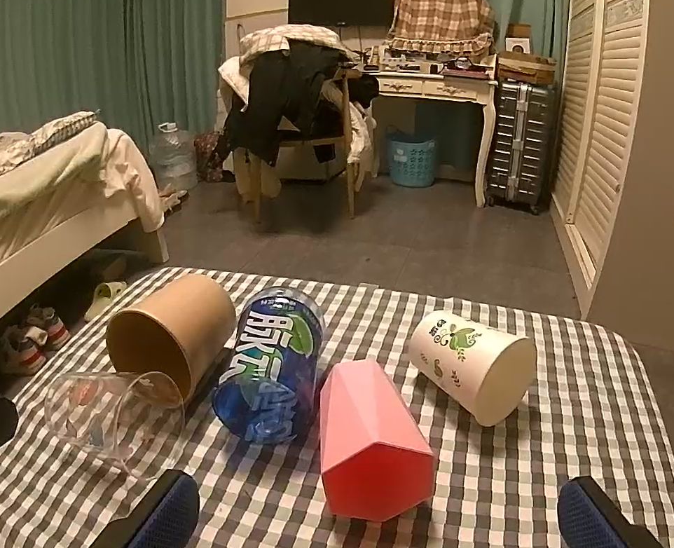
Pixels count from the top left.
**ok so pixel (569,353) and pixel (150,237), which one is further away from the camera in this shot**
pixel (150,237)

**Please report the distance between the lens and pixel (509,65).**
6.6 ft

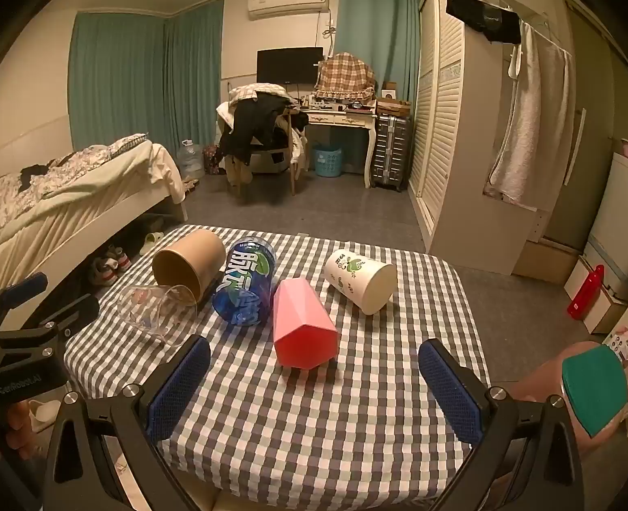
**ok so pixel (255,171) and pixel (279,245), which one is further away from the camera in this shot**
pixel (255,171)

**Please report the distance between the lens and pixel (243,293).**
0.9 ft

